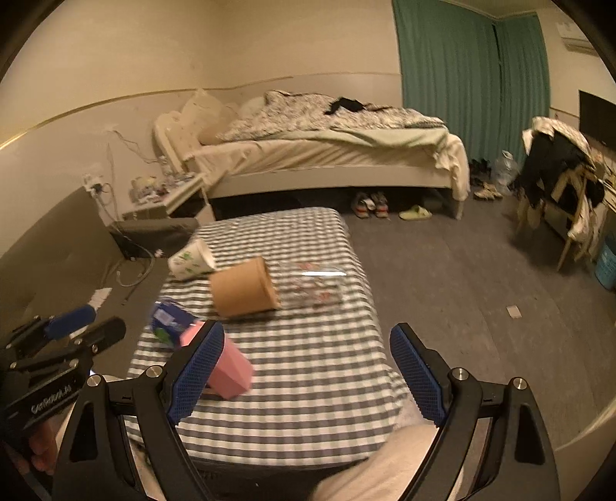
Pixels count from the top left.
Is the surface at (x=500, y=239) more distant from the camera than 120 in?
No
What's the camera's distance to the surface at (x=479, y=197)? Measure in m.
1.701
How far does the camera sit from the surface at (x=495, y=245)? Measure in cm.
121.2
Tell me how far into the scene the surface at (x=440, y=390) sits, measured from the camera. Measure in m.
0.062
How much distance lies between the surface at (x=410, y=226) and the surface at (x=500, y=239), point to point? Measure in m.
0.697
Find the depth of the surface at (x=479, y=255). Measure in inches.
45.4
